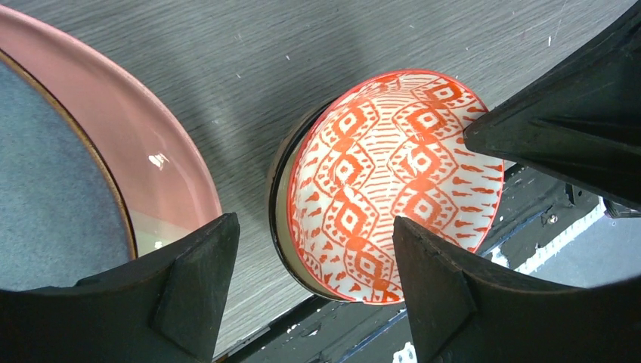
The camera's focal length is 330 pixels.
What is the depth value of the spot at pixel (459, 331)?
Roughly 0.080 metres.
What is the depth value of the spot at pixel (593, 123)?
Roughly 0.125 metres.
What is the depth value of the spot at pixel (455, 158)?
Roughly 0.187 metres.
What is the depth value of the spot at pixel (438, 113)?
Roughly 0.173 metres.
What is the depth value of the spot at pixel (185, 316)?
Roughly 0.091 metres.
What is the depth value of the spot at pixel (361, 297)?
Roughly 0.164 metres.
